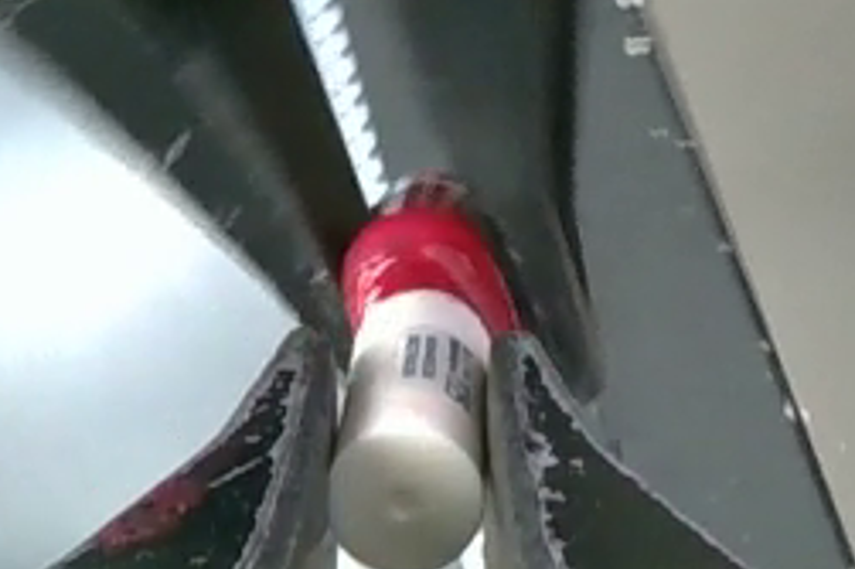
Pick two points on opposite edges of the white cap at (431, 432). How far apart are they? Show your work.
Actual size ≈ 1.2 cm
Opposite edges: (343, 429), (480, 435)
Apparent size = √((480 - 343)² + (435 - 429)²) = 137 px
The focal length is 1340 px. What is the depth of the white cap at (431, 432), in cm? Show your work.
Distance from the camera = focal length × actual size / apparent size = 1340 × 1.2 / 137 = 11.7 cm
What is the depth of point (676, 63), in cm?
45.5
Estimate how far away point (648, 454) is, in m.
0.439
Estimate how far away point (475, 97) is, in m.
0.162
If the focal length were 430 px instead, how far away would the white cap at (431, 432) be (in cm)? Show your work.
Distance from the camera = focal length × actual size / apparent size = 430 × 1.2 / 137 = 3.8 cm
